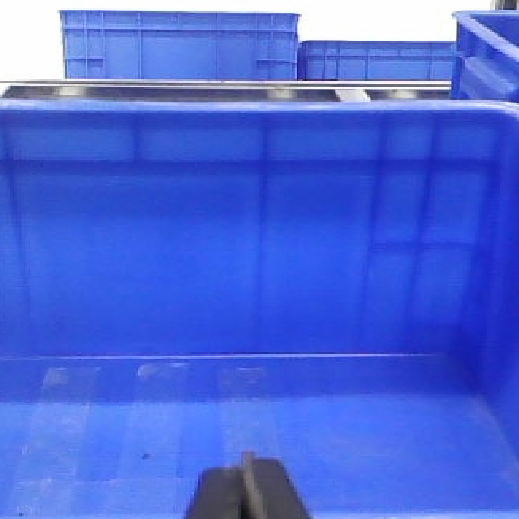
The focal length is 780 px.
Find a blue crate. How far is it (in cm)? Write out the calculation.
Pixel: (108, 45)
Endpoints: (63, 44), (295, 46)
Size in pixels = √((295 - 63)² + (46 - 44)²) = 232 px
Actual size ≈ 32.2 cm
Depth = focal length × actual size / size in pixels = 780 × 32.2 / 232 = 108.3 cm
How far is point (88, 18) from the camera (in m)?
1.076
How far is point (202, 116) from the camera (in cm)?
39.6
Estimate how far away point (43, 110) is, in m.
0.393
